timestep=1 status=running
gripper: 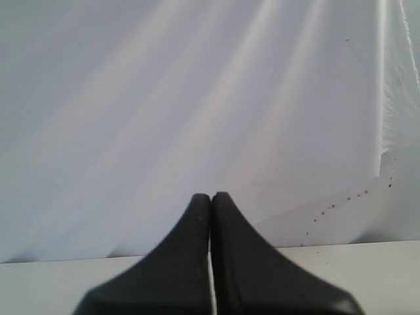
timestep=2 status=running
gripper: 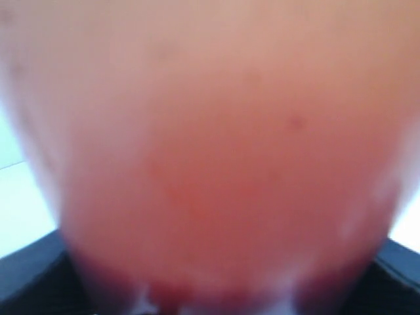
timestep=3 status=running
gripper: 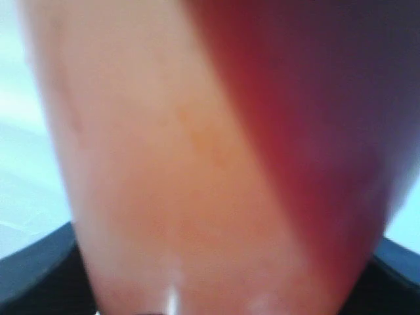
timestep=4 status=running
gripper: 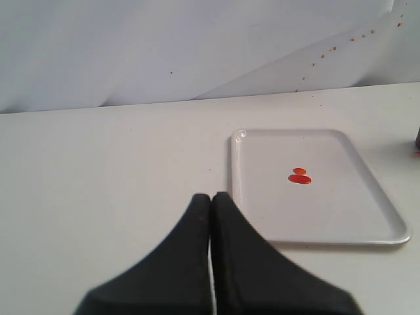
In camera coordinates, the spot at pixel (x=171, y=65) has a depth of 663 mm.
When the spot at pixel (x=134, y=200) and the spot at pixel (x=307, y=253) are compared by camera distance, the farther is the spot at pixel (x=134, y=200).
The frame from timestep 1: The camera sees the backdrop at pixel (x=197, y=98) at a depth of 661 mm.
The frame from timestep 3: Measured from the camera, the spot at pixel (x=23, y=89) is 385 mm away.
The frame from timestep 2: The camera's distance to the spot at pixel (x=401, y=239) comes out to 323 mm.
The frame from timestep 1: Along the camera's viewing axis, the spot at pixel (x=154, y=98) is 647 mm out.
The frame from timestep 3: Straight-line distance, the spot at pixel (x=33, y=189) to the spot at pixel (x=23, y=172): 29 mm.
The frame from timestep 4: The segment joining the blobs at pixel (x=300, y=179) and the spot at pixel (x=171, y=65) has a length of 361 mm.
